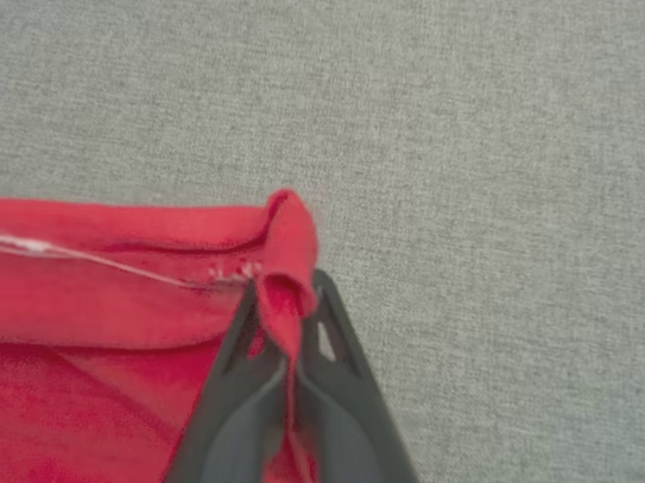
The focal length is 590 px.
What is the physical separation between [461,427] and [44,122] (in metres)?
0.16

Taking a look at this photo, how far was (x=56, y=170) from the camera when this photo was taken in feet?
0.58

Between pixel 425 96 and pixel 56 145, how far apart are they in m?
0.12

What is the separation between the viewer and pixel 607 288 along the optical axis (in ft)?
0.58

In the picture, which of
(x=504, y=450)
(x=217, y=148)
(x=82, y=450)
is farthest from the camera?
(x=217, y=148)

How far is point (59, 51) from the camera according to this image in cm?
19.6

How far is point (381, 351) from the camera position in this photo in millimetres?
164

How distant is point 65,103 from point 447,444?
0.16 metres

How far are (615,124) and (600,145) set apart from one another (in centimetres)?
1.1

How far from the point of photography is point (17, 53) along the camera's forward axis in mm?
193

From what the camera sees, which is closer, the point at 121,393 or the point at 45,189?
the point at 121,393

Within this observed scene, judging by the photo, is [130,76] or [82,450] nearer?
[82,450]

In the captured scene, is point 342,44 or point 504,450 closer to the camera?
point 504,450

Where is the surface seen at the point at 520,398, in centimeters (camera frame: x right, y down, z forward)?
(5.3, 4.2, 16.3)

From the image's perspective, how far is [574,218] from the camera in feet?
0.61

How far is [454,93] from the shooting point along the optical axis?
0.660 feet

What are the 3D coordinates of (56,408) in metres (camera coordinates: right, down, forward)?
(-0.067, 0.042, 0.142)

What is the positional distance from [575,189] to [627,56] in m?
0.06

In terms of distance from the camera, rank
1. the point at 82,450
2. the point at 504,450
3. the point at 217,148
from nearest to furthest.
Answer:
the point at 82,450, the point at 504,450, the point at 217,148

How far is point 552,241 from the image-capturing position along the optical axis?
18.2 centimetres

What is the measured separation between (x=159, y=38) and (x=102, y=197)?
6.6cm

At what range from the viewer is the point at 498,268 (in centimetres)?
17.7

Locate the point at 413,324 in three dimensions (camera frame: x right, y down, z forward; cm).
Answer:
(2.5, 2.3, 16.8)
